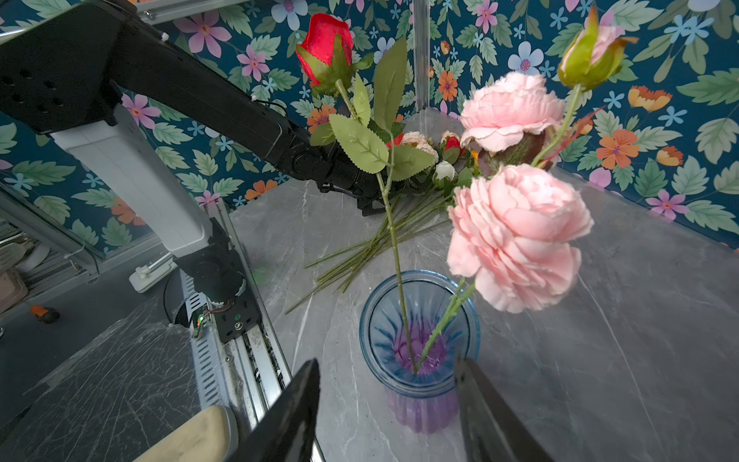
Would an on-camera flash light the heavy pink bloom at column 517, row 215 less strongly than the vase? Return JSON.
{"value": "no"}
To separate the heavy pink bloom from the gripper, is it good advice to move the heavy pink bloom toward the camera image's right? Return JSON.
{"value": "yes"}
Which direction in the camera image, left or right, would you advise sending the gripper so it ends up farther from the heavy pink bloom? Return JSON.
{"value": "left"}
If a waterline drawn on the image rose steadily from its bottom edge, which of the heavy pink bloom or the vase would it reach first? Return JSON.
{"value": "the vase"}
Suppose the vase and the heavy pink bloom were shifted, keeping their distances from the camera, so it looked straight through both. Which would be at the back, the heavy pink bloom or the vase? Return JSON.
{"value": "the vase"}
